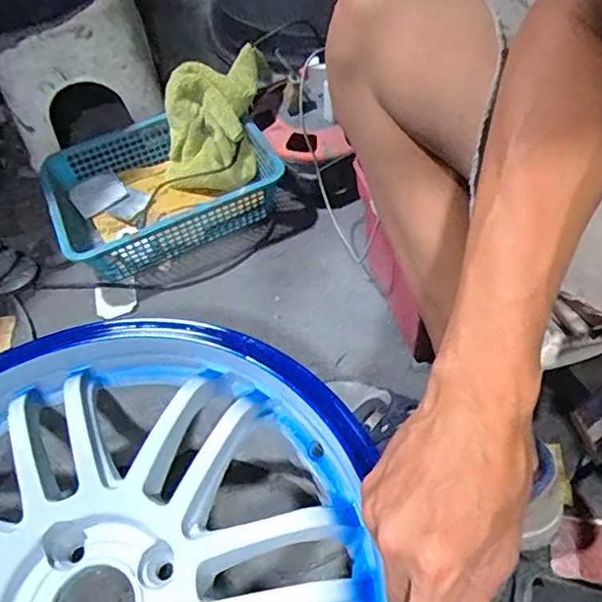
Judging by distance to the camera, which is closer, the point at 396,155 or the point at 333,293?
the point at 396,155

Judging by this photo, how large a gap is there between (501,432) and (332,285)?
1.504ft

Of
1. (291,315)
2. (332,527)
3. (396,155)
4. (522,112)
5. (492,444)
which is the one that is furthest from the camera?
(291,315)

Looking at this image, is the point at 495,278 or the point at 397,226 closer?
the point at 495,278

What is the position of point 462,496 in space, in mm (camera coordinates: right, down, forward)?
(79, 96, 275)

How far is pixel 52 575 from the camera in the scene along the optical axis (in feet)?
1.313

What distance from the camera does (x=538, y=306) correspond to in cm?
29.5

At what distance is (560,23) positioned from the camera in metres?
0.304

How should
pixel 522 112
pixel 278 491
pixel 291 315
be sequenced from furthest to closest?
pixel 291 315, pixel 278 491, pixel 522 112

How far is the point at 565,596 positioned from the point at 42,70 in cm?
87.1

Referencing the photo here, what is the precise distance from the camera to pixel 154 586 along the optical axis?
15.68 inches

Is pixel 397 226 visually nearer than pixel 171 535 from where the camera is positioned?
No

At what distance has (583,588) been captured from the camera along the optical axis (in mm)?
491

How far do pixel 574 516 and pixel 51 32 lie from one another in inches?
32.65

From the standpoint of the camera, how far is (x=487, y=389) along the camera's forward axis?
292mm

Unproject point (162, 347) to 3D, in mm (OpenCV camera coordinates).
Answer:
(-119, 40, 482)

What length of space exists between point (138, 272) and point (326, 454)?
42.2cm

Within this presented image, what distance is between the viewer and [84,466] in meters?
0.428

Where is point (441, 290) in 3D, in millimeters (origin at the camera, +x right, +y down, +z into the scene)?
(119, -9, 471)

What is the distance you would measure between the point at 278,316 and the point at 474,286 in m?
0.415

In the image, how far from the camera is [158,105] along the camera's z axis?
0.861 m

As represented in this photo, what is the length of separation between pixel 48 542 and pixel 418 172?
1.267ft

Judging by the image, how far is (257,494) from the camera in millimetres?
589
